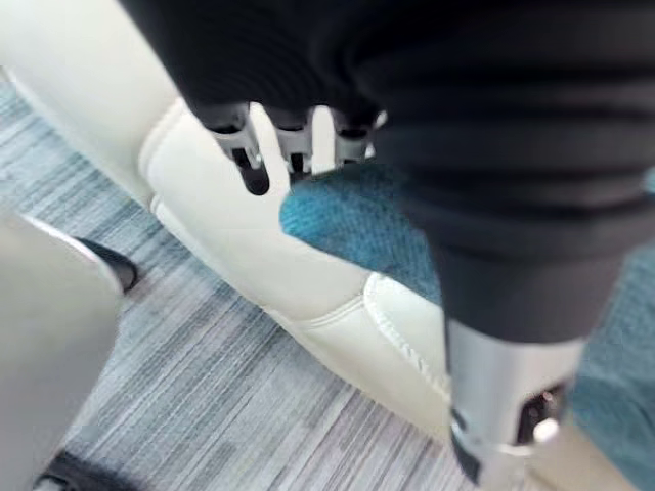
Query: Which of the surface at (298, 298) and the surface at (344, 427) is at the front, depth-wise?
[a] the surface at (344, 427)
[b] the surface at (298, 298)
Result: [b] the surface at (298, 298)
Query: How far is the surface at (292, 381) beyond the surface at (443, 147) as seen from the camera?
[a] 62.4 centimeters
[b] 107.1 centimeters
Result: [a] 62.4 centimeters
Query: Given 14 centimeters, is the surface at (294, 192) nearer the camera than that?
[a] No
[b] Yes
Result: [b] Yes
